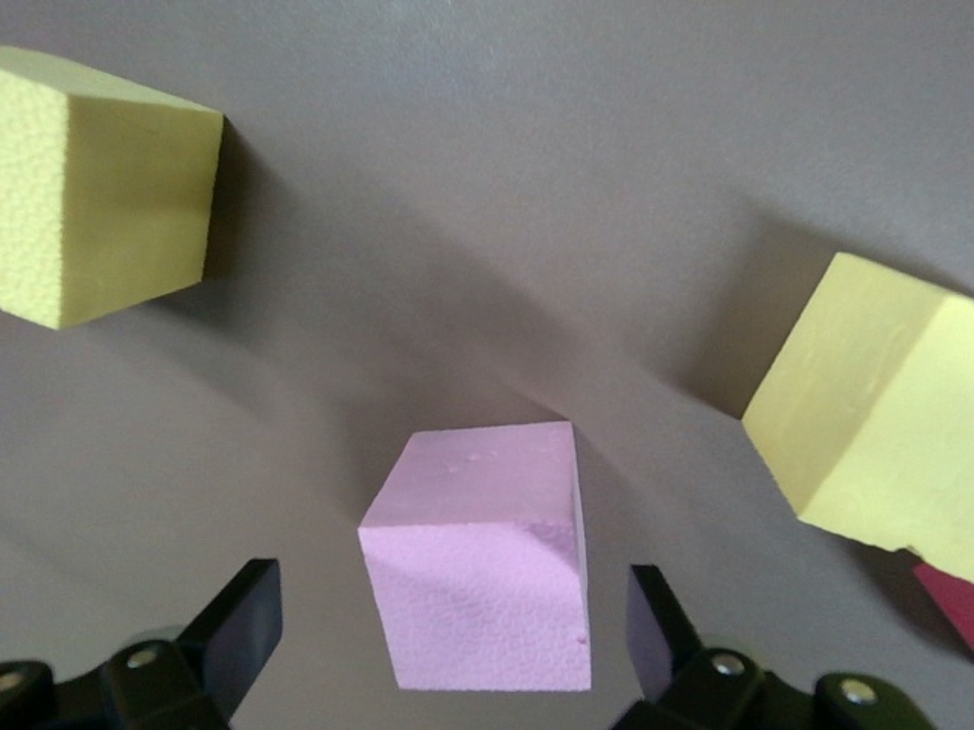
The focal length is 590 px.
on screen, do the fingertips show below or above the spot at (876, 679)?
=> Above.
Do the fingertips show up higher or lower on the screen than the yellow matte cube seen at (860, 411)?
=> Lower.
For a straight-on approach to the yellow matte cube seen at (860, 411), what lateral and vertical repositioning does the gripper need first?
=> Right 100 mm / up 54 mm.
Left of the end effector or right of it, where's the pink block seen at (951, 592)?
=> Right.
